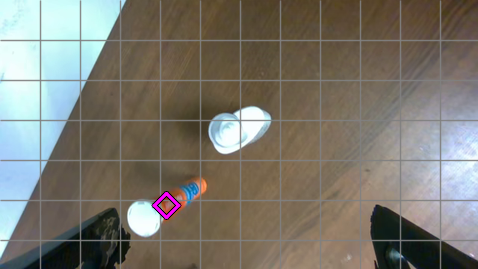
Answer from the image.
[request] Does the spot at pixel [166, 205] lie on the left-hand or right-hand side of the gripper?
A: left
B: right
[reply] A
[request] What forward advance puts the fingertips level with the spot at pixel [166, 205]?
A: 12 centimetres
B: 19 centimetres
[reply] A
